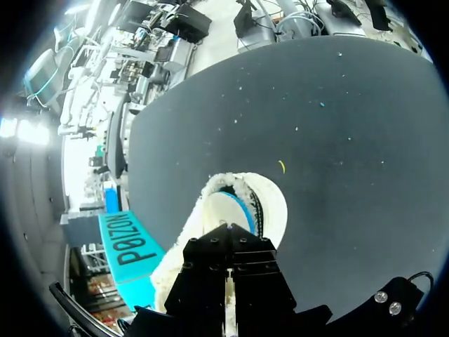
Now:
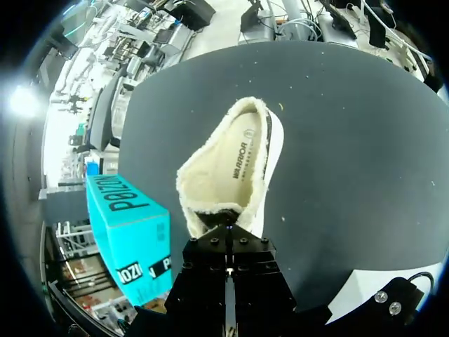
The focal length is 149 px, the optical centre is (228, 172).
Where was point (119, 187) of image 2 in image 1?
[129, 230]
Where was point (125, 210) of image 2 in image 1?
[132, 265]
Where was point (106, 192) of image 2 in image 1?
[115, 238]
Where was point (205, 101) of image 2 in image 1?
[190, 152]
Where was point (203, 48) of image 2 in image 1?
[207, 61]
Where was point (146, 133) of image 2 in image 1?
[145, 178]
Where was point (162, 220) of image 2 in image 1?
hidden
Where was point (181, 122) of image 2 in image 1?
[171, 175]
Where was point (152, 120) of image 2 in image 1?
[148, 165]
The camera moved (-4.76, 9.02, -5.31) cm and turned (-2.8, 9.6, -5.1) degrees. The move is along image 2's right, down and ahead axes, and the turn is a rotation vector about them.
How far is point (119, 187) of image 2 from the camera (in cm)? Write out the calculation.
Match in image 1: (129, 230)
Lens distortion: too large to triangulate
Estimated depth ≈ 36.9 cm
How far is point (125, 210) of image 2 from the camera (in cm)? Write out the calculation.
Match in image 1: (132, 265)
Lens distortion: too large to triangulate
Estimated depth ≈ 25.2 cm
